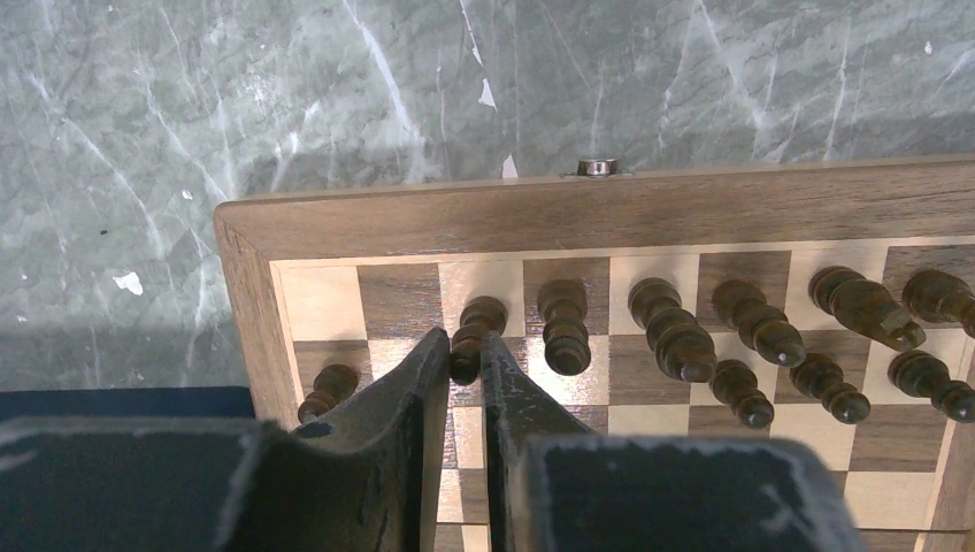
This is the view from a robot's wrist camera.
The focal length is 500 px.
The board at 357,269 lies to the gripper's left.
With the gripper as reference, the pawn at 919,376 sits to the right.
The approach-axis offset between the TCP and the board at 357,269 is 38 mm.
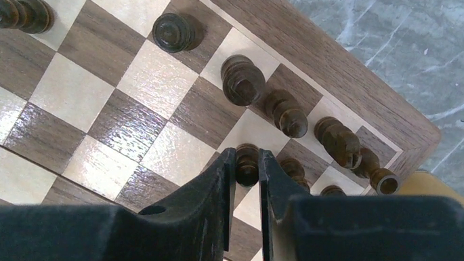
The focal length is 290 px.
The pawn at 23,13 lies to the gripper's left.
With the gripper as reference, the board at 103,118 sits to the left.
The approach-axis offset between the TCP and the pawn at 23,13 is 25 mm.
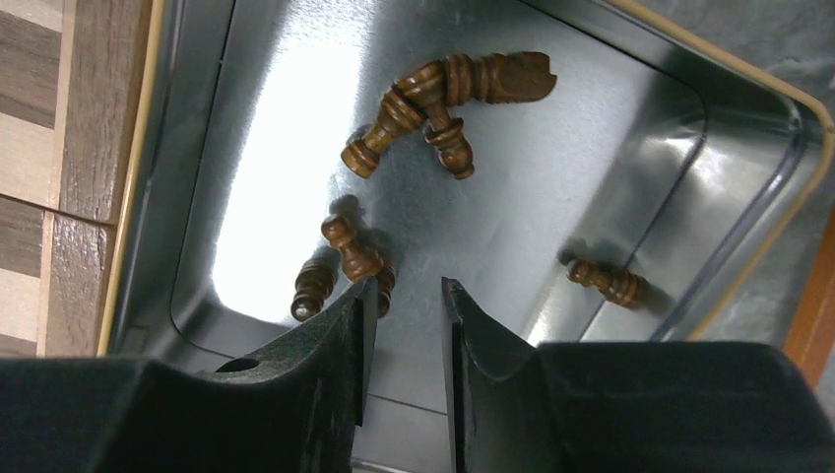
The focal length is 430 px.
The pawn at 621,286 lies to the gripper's right.
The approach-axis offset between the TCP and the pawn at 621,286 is 17 mm.
